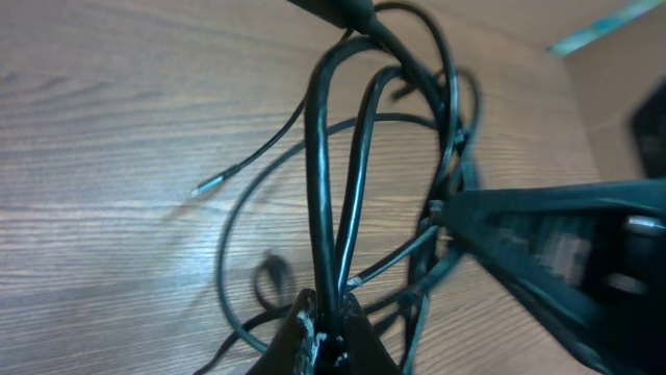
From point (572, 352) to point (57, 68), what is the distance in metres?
0.43

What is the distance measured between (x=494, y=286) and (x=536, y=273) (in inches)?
18.44

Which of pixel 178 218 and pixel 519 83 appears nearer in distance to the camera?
pixel 178 218

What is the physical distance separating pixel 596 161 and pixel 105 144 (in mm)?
1004

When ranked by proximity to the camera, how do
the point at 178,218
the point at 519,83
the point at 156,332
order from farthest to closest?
the point at 519,83, the point at 178,218, the point at 156,332

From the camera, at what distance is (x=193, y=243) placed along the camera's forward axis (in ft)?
1.09

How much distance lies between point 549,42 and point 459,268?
68.2 cm

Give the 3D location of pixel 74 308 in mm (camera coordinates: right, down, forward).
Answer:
(-214, 99, 275)

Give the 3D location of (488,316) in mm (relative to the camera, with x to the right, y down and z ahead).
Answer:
(234, 194, 509)

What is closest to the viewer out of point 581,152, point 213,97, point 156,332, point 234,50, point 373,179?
point 156,332

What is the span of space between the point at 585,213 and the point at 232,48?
15.81 inches

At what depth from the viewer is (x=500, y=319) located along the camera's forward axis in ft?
1.70

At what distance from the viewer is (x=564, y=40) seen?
32.82 inches

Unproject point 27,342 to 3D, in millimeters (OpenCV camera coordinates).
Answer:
(-235, 118, 257)

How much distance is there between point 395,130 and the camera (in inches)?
20.13

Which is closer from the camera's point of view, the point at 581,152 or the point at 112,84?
the point at 112,84

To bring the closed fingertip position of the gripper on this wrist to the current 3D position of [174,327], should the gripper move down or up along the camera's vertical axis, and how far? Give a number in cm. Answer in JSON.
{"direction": "down", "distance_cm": 9.4}

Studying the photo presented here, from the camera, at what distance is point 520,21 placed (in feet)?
2.41

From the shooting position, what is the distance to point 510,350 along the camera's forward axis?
20.22 inches

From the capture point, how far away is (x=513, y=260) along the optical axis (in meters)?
0.12

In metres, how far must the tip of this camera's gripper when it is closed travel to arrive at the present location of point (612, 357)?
0.09

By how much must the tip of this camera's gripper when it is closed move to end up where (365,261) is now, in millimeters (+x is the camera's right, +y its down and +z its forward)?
(41, 59, 331)

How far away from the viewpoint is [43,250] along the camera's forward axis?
0.28 m

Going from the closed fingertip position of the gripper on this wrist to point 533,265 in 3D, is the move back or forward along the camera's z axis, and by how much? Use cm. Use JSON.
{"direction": "forward", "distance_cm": 2.5}

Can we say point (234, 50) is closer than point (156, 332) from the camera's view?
No

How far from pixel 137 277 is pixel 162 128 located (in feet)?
0.49

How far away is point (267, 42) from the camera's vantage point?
0.44m
